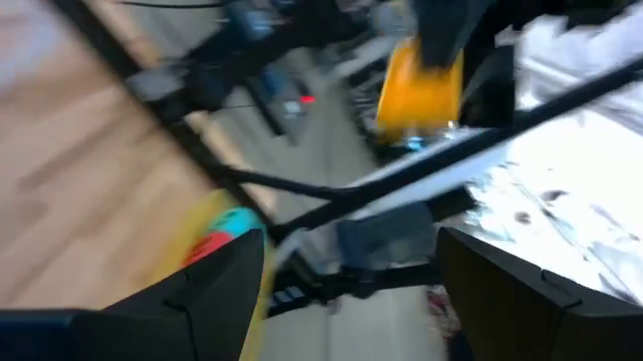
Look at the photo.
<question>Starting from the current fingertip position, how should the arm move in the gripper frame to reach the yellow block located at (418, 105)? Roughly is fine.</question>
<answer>37 mm to the right, 36 mm up and 71 mm forward</answer>
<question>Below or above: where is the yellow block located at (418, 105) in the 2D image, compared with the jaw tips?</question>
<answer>above</answer>
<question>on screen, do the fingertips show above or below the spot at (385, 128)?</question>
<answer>below</answer>
